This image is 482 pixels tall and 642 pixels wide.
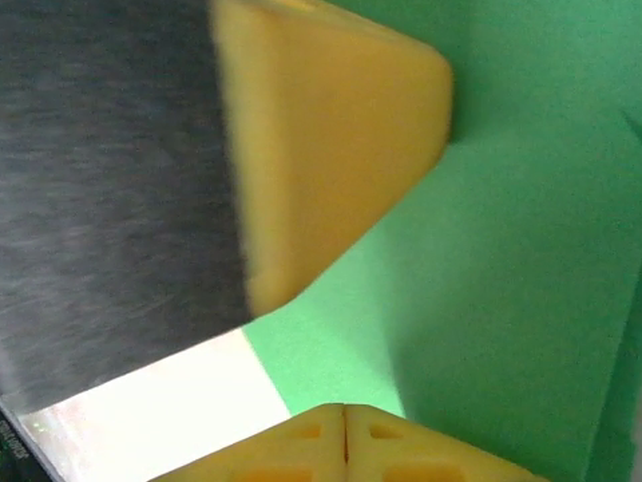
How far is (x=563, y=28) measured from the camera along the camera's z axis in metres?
0.064

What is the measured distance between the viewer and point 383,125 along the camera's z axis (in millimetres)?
62

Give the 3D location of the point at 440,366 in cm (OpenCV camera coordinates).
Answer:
(2.2, 2.2, 9.4)

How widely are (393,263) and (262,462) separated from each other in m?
0.041

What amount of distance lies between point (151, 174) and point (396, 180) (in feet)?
0.103

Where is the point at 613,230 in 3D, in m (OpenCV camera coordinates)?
(0.038, -0.001, 0.067)

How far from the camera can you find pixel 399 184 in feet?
0.226

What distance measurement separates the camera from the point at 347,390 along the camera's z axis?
0.374ft

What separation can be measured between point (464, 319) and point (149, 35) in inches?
2.57

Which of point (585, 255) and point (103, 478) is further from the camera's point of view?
point (103, 478)

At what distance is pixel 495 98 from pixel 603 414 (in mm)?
49

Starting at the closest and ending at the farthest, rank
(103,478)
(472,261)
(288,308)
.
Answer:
(472,261), (288,308), (103,478)

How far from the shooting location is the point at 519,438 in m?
0.087

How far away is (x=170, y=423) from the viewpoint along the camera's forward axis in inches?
7.25

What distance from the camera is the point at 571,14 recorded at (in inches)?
2.49

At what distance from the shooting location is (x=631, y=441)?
74 mm

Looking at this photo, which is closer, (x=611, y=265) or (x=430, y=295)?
(x=611, y=265)
